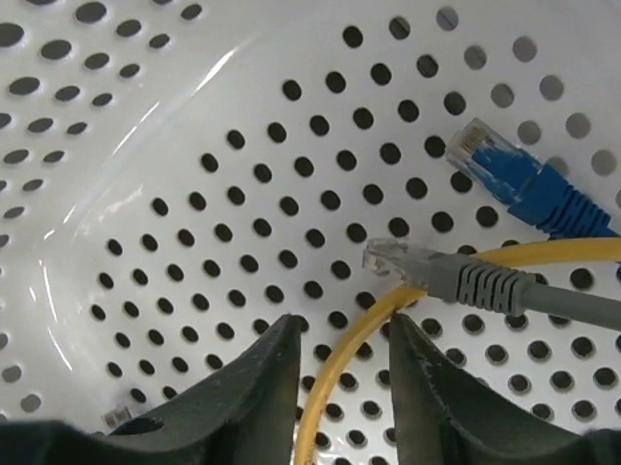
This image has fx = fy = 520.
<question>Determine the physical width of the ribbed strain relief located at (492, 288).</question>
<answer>1.0 cm</answer>
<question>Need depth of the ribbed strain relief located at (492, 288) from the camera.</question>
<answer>12.2 cm</answer>
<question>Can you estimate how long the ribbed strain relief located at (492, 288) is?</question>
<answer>1.5 cm</answer>
